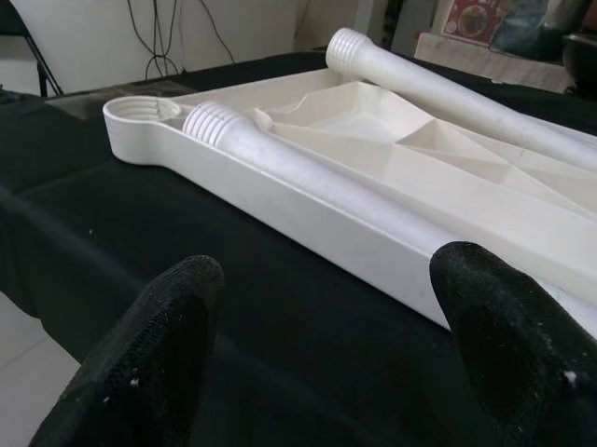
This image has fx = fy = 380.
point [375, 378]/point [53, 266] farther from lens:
point [53, 266]
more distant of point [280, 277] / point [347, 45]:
point [347, 45]
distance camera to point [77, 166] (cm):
27.3
